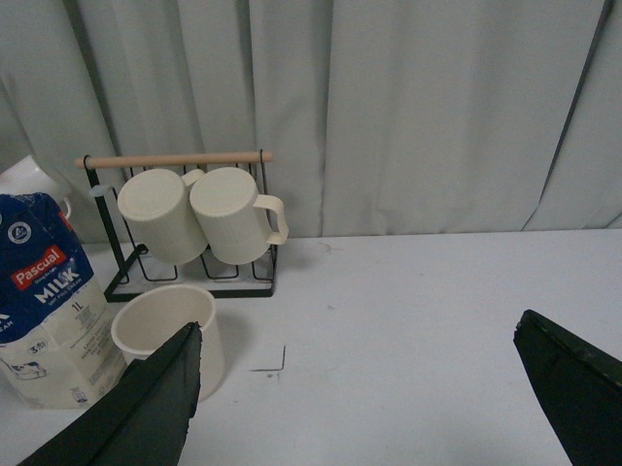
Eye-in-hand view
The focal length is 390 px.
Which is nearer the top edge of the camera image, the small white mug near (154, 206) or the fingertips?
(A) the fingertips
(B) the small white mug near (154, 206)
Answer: B
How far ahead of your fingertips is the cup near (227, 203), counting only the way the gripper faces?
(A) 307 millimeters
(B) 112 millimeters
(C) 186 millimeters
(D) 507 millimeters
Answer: A
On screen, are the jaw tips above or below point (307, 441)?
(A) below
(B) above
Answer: B
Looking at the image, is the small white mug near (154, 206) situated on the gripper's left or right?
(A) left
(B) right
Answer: A
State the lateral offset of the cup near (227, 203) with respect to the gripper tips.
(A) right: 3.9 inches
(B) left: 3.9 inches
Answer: B
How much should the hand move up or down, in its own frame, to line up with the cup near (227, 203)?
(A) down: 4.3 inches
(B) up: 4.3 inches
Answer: A
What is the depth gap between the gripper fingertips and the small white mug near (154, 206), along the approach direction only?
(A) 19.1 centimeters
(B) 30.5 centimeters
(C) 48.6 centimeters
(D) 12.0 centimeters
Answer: B
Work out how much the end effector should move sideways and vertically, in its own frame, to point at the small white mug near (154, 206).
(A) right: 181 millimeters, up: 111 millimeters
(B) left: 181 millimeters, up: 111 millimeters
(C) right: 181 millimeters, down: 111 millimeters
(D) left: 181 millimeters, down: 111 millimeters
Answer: D
